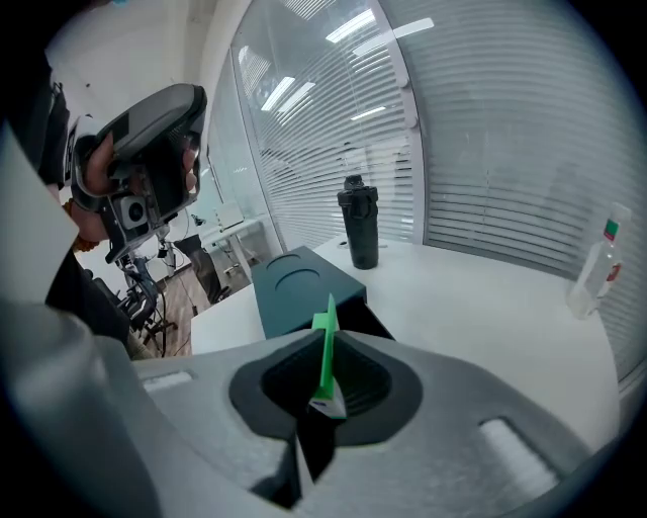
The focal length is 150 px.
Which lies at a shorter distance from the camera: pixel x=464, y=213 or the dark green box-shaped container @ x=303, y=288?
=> the dark green box-shaped container @ x=303, y=288
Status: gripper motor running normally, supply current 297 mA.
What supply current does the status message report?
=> The reported supply current is 297 mA.
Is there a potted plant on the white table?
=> No, there is no potted plant on the table.
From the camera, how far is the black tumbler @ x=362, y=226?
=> 32.4 centimetres
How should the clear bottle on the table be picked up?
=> Grip its body gently and keep it upright.
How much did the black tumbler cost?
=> Can't tell from the photo.
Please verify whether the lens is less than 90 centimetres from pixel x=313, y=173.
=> yes
